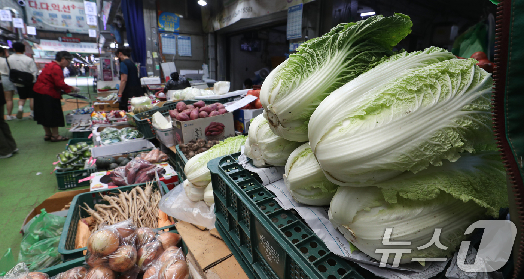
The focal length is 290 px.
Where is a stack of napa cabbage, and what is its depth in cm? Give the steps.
Position in the image: (384, 138)
Opposite edges: (275, 69), (497, 212)
Span in pixels = √((497 − 275)² + (212 − 69)²) = 264 px
True span ≈ 44.0 cm
Depth = focal length × true span ÷ span in pixels = 290 × 44.0 ÷ 264 = 48.3 cm
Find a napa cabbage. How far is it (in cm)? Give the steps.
Position in the image: (402, 120)
Opposite edges: (312, 149), (490, 92)
Span in pixels = √((490 − 312)² + (149 − 92)²) = 187 px
True span ≈ 30.0 cm
Depth = focal length × true span ÷ span in pixels = 290 × 30.0 ÷ 187 = 46.5 cm
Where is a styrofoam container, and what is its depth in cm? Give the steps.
Position in the image: (121, 148)
Opposite edges: (91, 153), (152, 143)
Span in pixels = √((152 − 91)² + (153 − 143)²) = 62 px
True span ≈ 39.1 cm
Depth = focal length × true span ÷ span in pixels = 290 × 39.1 ÷ 62 = 182.9 cm
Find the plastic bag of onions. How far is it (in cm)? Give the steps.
Position in the image: (112, 249)
Opposite edges: (91, 278), (132, 220)
Span in pixels = √((132 − 91)² + (278 − 220)²) = 71 px
True span ≈ 20.5 cm
Depth = focal length × true span ÷ span in pixels = 290 × 20.5 ÷ 71 = 83.7 cm
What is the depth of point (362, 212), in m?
0.500
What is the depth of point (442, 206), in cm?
48.1
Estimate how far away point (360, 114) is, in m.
0.482
